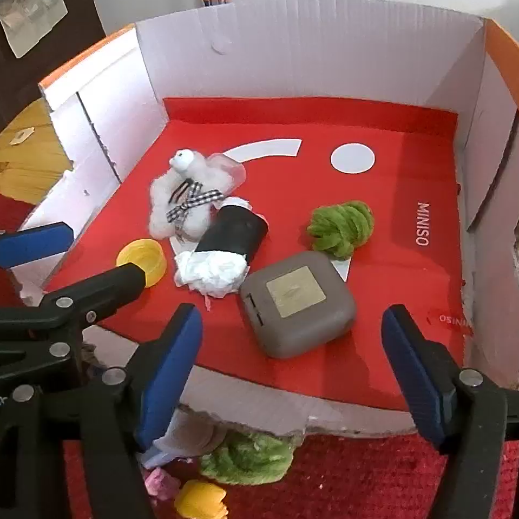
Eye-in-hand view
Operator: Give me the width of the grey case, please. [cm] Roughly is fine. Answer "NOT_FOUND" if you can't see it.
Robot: 5 centimetres
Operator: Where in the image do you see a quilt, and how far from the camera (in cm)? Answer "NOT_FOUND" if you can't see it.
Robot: NOT_FOUND
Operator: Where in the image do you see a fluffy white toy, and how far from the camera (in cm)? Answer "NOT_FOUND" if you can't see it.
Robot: (184, 198), 20 centimetres
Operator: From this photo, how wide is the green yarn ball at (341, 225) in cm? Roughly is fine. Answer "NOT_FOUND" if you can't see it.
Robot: 4 centimetres
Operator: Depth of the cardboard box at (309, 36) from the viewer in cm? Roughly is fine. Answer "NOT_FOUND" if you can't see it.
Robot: 21 centimetres
